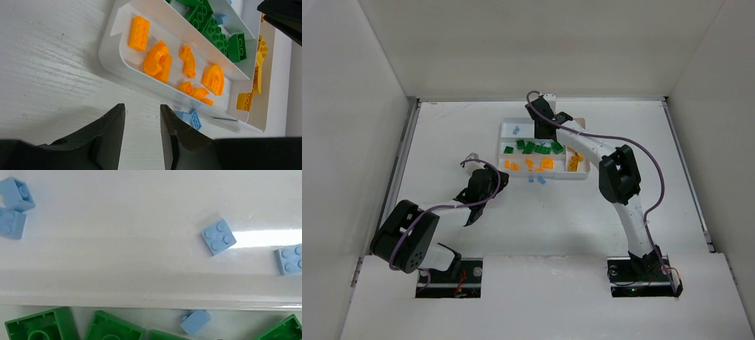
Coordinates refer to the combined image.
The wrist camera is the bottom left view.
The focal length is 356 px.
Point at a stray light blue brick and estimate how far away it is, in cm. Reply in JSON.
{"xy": [195, 321], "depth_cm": 20.8}
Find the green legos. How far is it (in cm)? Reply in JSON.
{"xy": [43, 338], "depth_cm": 20.9}
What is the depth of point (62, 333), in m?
0.202
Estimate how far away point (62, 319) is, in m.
0.206
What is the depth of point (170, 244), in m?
0.219
